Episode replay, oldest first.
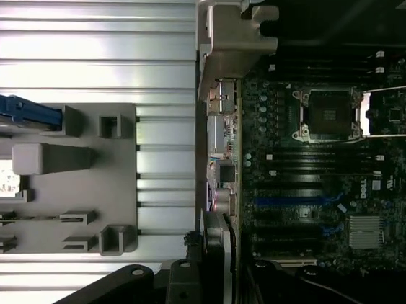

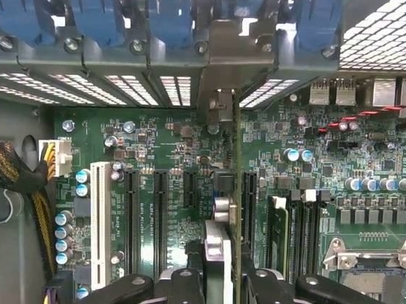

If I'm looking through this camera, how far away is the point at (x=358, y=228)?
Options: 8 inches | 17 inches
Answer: 8 inches
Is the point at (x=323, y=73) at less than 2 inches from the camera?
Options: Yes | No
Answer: No
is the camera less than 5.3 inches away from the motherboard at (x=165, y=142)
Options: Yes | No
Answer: No
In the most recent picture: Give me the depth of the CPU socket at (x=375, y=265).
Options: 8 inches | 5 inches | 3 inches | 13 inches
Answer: 8 inches
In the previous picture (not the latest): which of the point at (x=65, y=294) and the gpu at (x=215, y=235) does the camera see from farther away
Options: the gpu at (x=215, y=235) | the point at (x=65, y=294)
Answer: the point at (x=65, y=294)
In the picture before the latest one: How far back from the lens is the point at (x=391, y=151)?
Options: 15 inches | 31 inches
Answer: 15 inches
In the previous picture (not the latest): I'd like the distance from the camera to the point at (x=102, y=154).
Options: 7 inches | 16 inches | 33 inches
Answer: 16 inches
